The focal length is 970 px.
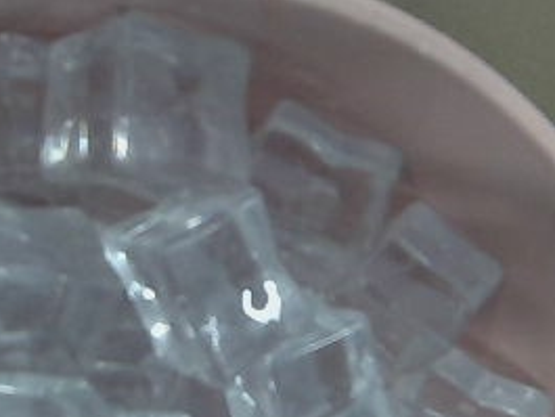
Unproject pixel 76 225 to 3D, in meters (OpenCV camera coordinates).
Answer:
(-0.031, 0.003, 0.147)

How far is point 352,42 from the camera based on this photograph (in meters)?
0.128

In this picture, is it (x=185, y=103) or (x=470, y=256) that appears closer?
(x=185, y=103)

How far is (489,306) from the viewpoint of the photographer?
7.06 inches

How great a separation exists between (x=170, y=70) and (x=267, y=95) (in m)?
0.018

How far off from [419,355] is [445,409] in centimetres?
1.2

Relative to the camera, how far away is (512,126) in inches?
5.46

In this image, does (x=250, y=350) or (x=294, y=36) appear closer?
(x=294, y=36)

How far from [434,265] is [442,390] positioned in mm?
25

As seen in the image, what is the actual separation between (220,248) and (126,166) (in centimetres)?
2.3

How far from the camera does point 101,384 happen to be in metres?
0.155

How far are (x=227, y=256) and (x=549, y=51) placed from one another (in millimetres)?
146

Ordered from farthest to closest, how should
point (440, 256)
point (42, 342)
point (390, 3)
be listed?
point (390, 3) → point (440, 256) → point (42, 342)

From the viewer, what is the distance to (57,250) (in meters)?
0.148

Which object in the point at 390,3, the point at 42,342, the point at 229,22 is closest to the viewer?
the point at 229,22

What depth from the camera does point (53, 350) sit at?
0.151m

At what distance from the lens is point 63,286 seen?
5.87 inches

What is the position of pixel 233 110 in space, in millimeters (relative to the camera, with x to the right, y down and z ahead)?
(-7, -15, 147)

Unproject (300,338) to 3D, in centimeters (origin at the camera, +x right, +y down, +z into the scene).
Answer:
(0.4, 2.2, 16.9)

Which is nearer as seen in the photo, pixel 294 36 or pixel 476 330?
pixel 294 36

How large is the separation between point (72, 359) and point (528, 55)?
0.540 ft

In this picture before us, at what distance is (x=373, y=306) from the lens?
0.572 ft

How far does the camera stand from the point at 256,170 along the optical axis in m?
0.158
